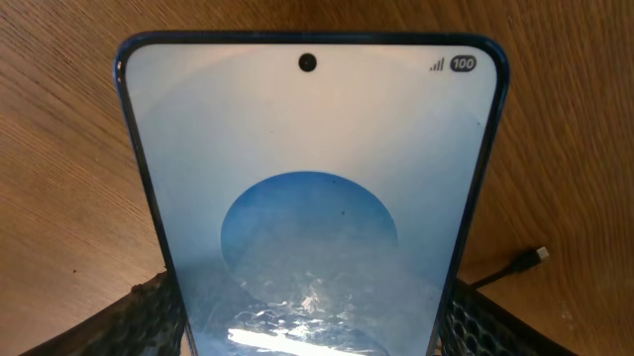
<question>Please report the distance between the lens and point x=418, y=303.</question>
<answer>87 millimetres</answer>
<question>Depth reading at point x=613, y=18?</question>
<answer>143 millimetres</answer>
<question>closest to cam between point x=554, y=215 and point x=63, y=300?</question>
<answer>Point x=554, y=215</answer>
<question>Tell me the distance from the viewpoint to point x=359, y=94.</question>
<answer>61 millimetres</answer>
